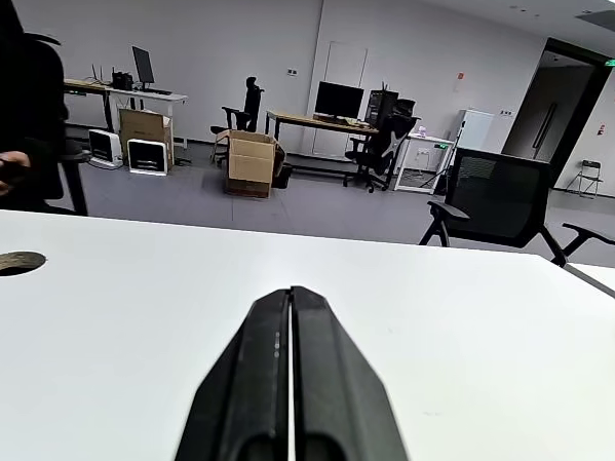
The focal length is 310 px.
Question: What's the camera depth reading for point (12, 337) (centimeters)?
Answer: 24.9

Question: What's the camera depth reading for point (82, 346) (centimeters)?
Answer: 25.3

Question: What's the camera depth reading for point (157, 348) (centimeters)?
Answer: 26.3

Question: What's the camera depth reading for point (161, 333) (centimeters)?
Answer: 27.9

